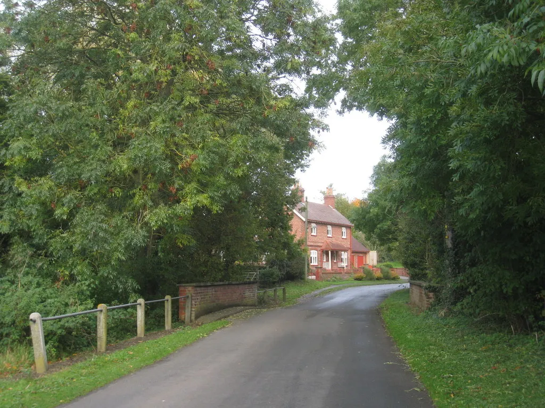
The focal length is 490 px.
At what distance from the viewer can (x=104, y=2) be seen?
13648mm

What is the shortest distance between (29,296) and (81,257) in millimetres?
2000

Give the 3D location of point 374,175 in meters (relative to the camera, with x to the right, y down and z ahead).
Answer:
(8.10, -2.25, 38.72)

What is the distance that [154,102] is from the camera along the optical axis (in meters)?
12.7

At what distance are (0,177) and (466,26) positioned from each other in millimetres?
11885

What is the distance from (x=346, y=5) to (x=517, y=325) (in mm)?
12133

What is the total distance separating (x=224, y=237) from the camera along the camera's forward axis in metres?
18.6

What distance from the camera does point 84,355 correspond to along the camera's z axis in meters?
9.47

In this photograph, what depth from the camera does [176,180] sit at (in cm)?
1213

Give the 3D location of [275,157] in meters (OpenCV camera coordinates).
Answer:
(0.13, -1.70, 17.89)

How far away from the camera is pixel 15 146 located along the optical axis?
11.5 m

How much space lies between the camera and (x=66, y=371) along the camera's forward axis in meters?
7.80

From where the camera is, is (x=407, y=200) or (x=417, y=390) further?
(x=407, y=200)

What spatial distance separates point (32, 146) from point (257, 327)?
24.1 feet

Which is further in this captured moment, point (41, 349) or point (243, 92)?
point (243, 92)

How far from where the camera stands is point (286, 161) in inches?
898

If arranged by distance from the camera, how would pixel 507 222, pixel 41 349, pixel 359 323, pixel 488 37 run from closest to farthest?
1. pixel 488 37
2. pixel 41 349
3. pixel 507 222
4. pixel 359 323

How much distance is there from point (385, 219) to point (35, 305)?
26473 millimetres

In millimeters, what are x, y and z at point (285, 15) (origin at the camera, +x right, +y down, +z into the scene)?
(371, -5600, 14539)

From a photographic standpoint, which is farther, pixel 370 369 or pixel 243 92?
pixel 243 92

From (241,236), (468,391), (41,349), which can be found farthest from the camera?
(241,236)

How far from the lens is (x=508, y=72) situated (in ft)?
21.5

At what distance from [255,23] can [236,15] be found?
123 centimetres
